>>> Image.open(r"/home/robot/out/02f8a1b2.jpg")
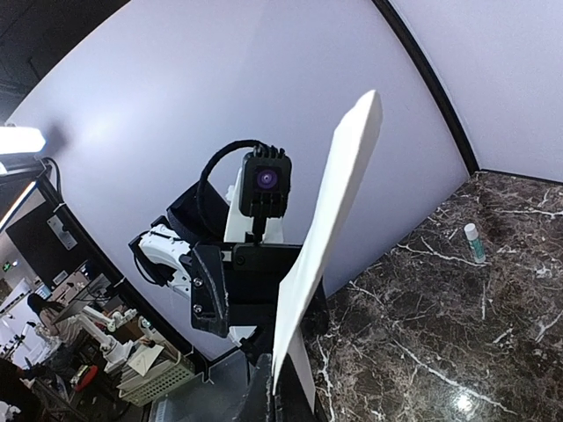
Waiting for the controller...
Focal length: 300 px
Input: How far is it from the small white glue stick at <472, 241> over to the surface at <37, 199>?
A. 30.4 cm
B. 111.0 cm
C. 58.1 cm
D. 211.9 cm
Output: B
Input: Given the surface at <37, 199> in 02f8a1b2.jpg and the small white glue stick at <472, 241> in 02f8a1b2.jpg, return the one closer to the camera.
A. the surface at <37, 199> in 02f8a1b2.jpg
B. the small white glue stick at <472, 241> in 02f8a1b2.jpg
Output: B
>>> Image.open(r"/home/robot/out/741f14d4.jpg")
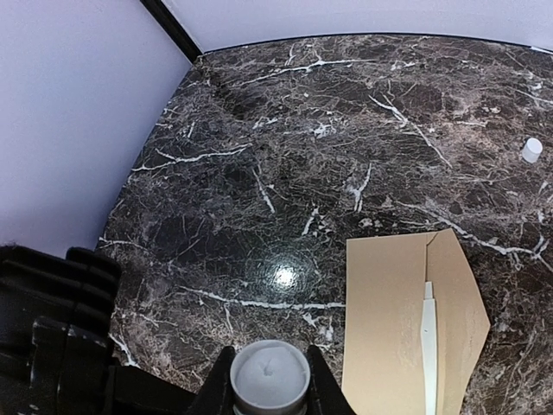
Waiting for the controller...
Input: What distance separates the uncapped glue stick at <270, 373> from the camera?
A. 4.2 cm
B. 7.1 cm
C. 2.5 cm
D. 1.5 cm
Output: B
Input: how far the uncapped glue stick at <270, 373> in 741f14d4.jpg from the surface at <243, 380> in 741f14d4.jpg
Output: 0.8 cm
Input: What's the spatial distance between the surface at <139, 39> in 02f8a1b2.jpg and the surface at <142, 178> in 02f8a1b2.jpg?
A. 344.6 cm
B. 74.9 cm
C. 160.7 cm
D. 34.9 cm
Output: D
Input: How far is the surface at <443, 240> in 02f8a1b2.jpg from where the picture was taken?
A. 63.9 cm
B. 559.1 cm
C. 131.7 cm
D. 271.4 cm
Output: A
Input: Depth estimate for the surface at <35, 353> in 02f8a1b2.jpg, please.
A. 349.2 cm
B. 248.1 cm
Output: B
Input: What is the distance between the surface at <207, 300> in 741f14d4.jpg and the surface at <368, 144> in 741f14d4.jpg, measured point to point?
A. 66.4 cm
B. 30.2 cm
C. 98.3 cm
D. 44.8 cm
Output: B
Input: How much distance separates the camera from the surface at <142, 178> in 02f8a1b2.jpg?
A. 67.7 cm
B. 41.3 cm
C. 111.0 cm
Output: A
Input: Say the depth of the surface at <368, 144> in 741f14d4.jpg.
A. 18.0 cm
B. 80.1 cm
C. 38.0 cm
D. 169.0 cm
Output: C
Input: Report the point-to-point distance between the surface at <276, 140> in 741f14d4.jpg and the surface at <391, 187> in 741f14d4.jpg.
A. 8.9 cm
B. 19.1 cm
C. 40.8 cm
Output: B
